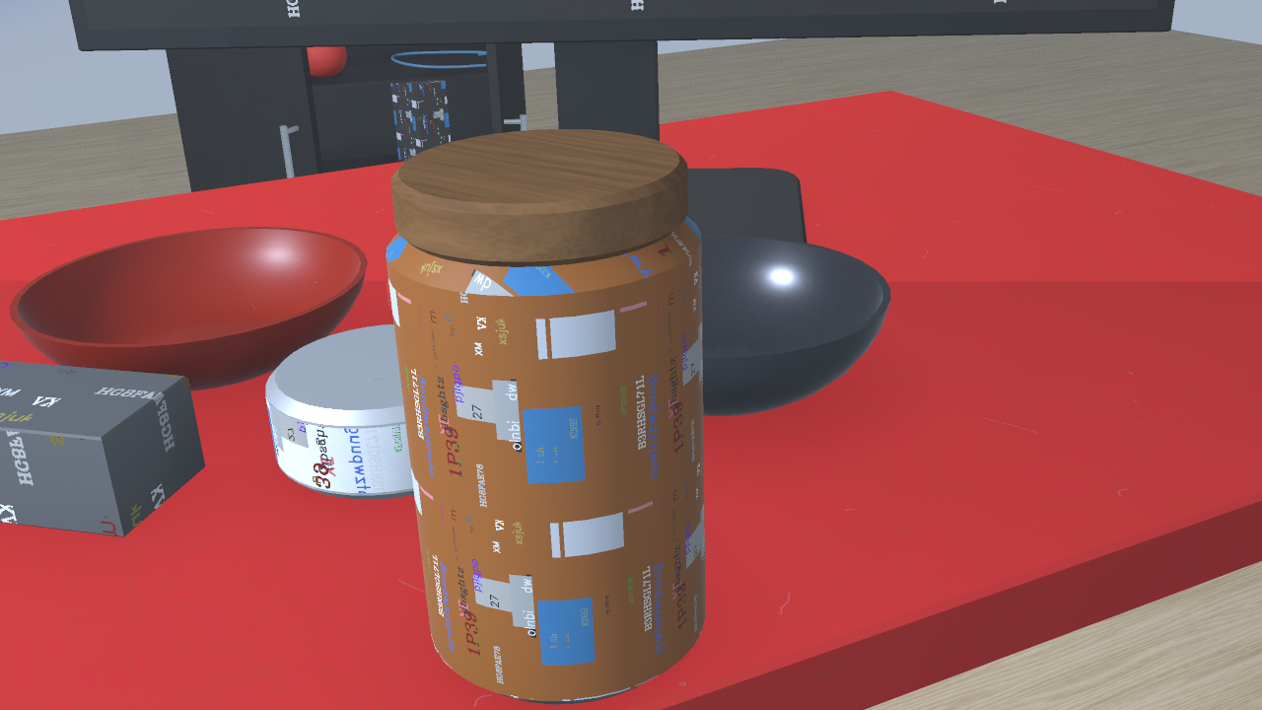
Between the jar at pixel <553, 406> and the bowl at pixel <193, 303>, the one that comes first in depth is the jar.
The spot at pixel <545, 571> has a depth from the camera of 30.8 centimetres.
Of the two, the spot at pixel <332, 340> and the spot at pixel <512, 667>, the farther is the spot at pixel <332, 340>.
The distance between the lens and the spot at pixel <559, 199> is 27.7 centimetres.
